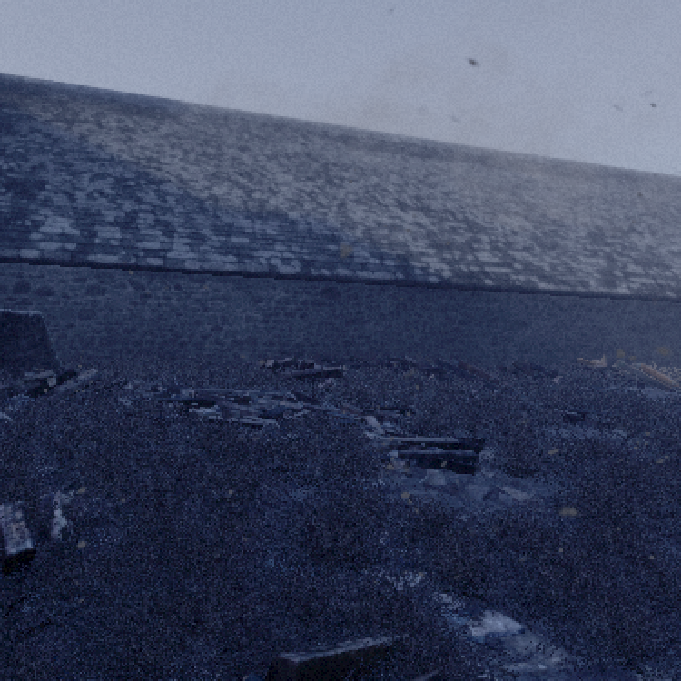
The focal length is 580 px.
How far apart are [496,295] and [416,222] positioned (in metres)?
3.57

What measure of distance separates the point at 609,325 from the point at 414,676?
20427 millimetres

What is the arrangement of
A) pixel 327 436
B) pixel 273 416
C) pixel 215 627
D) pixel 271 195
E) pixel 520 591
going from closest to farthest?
1. pixel 215 627
2. pixel 520 591
3. pixel 327 436
4. pixel 273 416
5. pixel 271 195

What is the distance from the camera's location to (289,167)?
20.0 metres

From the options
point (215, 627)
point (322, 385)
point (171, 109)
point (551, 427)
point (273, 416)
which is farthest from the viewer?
point (171, 109)

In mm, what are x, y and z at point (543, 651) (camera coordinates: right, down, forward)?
(1343, 2115, 4349)

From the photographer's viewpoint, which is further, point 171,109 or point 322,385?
point 171,109

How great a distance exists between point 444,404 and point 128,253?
863 cm

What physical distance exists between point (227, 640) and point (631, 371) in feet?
61.7

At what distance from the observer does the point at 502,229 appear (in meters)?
22.2

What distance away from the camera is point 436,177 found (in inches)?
932

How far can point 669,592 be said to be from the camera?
16.8 feet

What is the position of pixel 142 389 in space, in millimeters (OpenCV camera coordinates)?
(-4103, 1006, 11515)

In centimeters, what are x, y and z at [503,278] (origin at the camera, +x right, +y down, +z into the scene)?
(510, -204, 1981)

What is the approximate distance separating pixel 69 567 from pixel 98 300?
11272 millimetres

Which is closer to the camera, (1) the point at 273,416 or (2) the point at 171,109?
(1) the point at 273,416

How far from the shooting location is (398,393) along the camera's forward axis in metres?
13.5

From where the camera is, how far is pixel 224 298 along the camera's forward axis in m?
15.5

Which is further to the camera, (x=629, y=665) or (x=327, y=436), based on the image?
(x=327, y=436)

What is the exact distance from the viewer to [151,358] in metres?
14.8

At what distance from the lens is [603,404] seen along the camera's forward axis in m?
13.5

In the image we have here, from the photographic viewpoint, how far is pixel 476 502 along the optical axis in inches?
290

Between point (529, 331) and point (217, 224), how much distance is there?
10.9m
